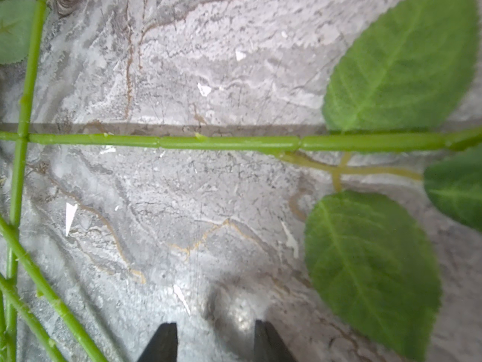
In the photo, do the fingertips sit to the right or to the left of the smooth stem at 7,231? Right
Up or down: which image direction moves the gripper away from the long green stem at 17,173? Down
Left or right: which lateral move takes the gripper away from the long green stem at 17,173? Right
In the image, to move the long green stem at 17,173 to the smooth stem at 7,231, is the direction down or up? Down
Would the fingertips stop short of the long green stem at 17,173 with the gripper advancing 3 cm? Write 1 for yes and 0 for no. 1
